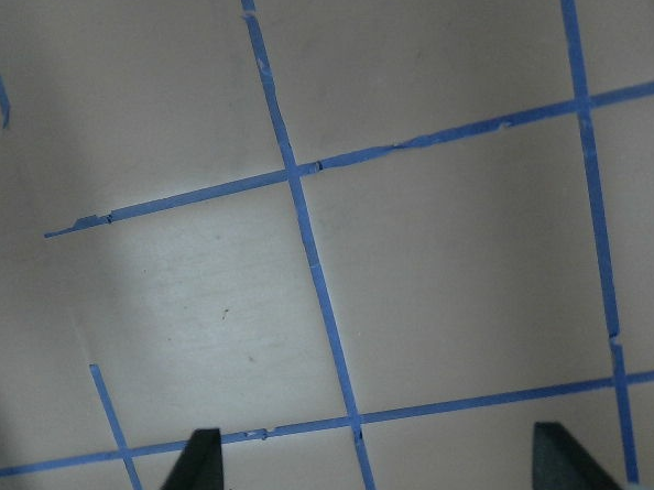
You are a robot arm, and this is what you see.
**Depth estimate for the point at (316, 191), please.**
44.5cm

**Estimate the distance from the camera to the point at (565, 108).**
40.0cm

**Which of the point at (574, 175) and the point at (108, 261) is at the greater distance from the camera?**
The point at (108, 261)

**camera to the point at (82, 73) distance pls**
45.5cm

